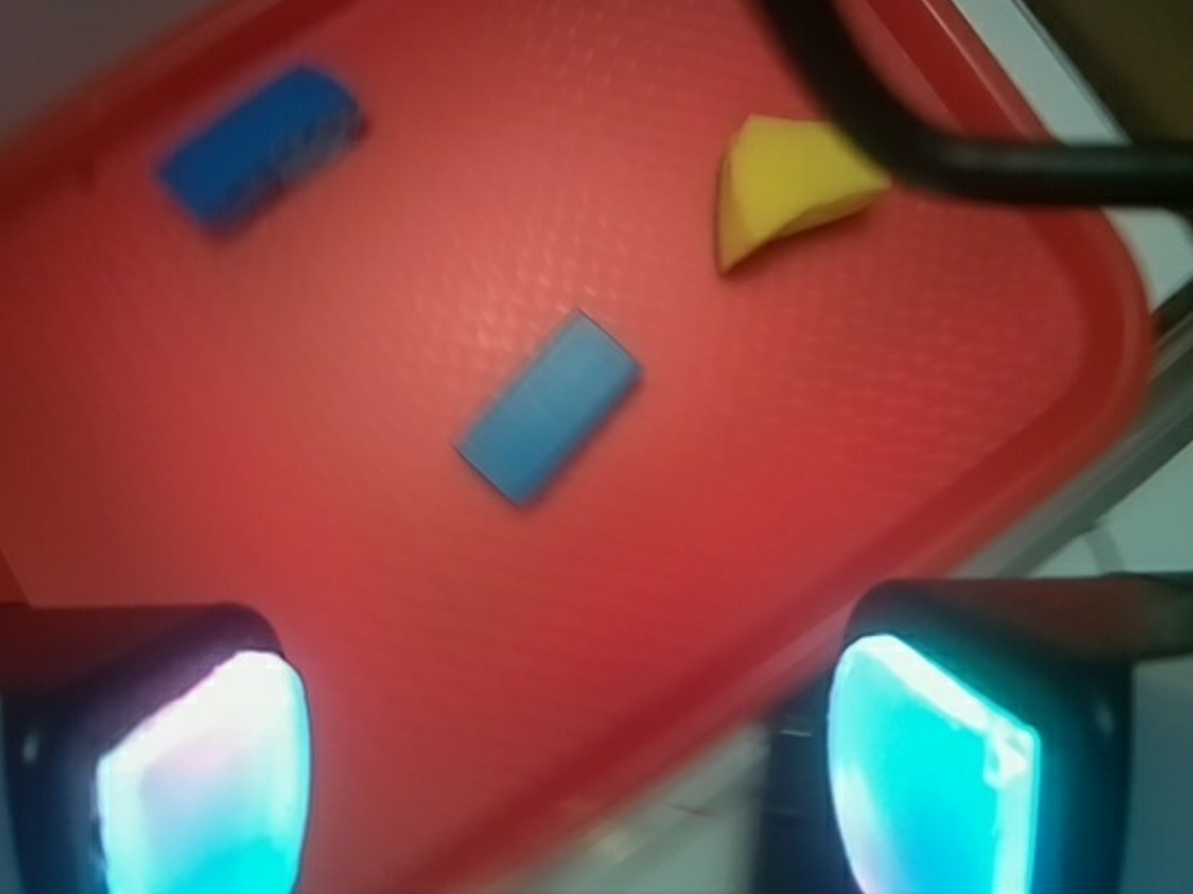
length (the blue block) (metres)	0.061
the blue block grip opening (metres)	0.031
